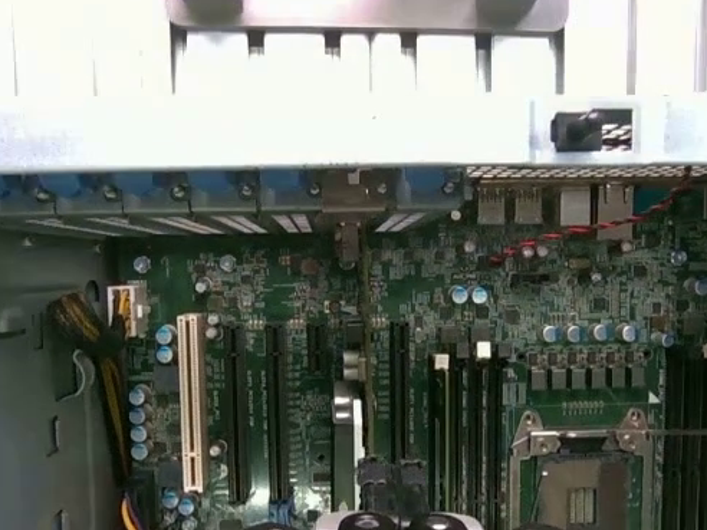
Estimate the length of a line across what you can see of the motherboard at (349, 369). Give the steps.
Real size ≈ 27.6 cm
Endpoints: (128, 367), (669, 373)
Apparent size = √((669 - 128)² + (373 - 367)²) = 541 px
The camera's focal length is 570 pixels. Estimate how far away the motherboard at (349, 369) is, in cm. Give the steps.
Distance = focal length · real size / apparent size = 570 · 27.6 / 541 = 29.1 cm
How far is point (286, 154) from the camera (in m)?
0.130
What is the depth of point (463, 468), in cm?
28.9
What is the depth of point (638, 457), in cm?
29.4
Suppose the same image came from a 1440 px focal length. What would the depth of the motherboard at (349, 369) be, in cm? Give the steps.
Distance = focal length · real size / apparent size = 1440 · 27.6 / 541 = 73.5 cm
